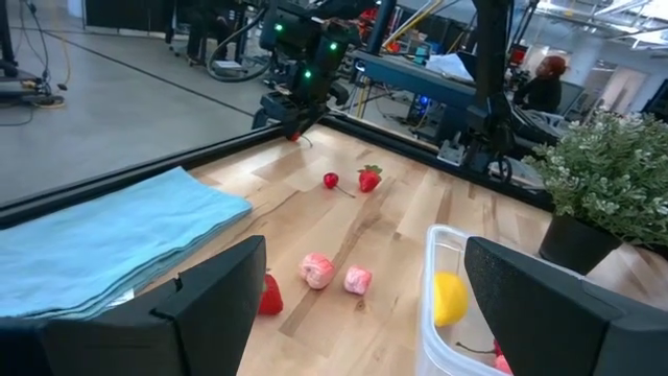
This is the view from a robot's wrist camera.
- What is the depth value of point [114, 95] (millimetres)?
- 2806 mm
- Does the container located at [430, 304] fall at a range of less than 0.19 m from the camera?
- No
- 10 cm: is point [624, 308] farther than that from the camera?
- No
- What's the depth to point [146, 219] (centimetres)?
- 33.3 cm
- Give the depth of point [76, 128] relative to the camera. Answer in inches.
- 85.4 in
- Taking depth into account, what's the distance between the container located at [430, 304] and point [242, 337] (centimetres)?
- 18.9 cm
